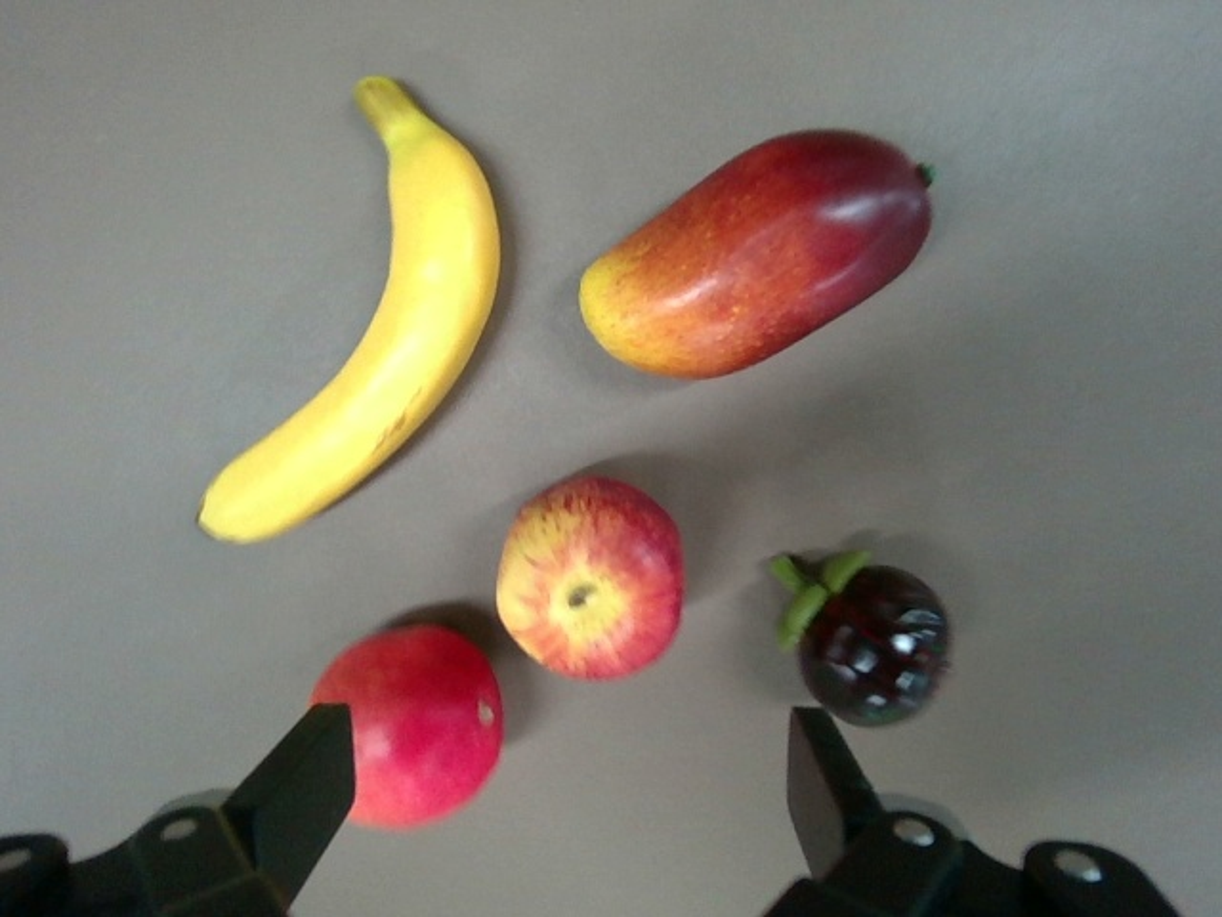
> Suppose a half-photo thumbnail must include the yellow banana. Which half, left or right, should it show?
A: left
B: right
A
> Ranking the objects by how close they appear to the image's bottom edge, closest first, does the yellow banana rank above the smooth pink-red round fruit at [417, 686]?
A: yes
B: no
B
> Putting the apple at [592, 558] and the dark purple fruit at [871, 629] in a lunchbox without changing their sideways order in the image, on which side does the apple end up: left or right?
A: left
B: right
A
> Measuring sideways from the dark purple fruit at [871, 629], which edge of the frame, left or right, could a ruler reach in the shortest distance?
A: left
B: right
B
